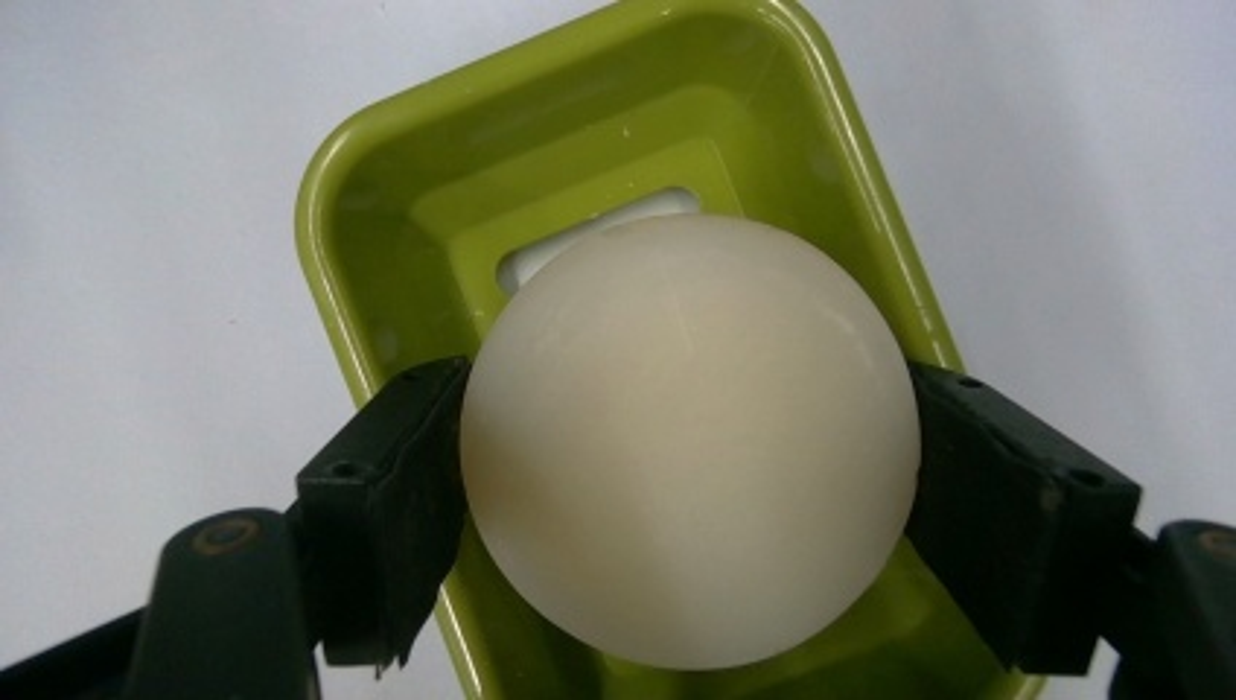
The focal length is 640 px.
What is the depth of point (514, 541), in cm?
7.4
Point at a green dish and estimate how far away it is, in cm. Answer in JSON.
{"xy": [674, 94], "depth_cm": 11.8}
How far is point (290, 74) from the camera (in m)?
0.143
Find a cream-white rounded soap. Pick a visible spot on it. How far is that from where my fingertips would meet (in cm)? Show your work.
Where the fingertips would meet: at (667, 386), depth ~ 11.2 cm
Cream-white rounded soap: at (689, 438), depth ~ 6.9 cm
Ahead = object depth - fingertip depth = 6.9 - 11.2 = -4.3 cm
Right of the fingertips ~ -0.1 cm
Down from the fingertips ~ 0.3 cm
Distance = sqrt(ahead**2 + right**2 + down**2) = sqrt((-4.3)**2 + (-0.1)**2 + 0.3**2) = 4.3 cm
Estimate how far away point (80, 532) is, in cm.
14.4
